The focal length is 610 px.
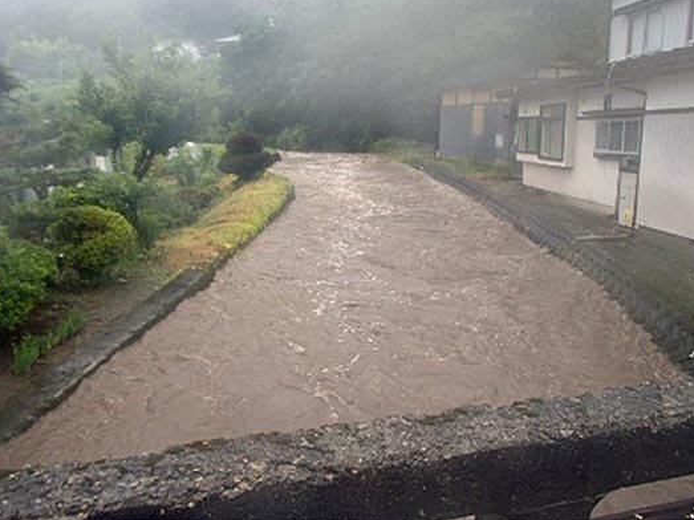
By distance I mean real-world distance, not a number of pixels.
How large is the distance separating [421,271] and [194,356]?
182 inches

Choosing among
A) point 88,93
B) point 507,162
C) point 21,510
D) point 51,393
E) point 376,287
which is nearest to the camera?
point 21,510

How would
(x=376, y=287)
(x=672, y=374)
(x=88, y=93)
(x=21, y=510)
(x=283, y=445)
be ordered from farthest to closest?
1. (x=88, y=93)
2. (x=376, y=287)
3. (x=672, y=374)
4. (x=283, y=445)
5. (x=21, y=510)

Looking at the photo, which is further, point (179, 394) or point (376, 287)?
point (376, 287)

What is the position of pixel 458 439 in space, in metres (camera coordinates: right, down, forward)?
(0.43, 0.69, 2.33)

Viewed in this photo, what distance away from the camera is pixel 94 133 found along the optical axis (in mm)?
9010

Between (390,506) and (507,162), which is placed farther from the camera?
(507,162)

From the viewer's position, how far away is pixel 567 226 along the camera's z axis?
11291 mm

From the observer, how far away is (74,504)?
1955 mm

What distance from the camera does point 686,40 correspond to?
35.9 ft

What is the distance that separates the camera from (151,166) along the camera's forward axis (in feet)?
49.4

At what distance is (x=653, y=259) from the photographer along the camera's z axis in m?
8.62

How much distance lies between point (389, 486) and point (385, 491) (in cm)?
2

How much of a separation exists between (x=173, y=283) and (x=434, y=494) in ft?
21.6

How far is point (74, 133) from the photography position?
24.0 feet

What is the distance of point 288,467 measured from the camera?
2156 millimetres

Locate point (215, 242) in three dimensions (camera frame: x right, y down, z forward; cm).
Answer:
(-228, -31, 1046)

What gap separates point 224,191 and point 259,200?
3.70 metres

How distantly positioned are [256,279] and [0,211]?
150 inches

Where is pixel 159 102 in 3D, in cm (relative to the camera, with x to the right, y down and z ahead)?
(-376, -316, 1208)

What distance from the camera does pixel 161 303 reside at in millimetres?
7419

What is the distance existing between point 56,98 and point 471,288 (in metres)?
6.26

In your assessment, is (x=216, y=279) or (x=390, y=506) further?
(x=216, y=279)
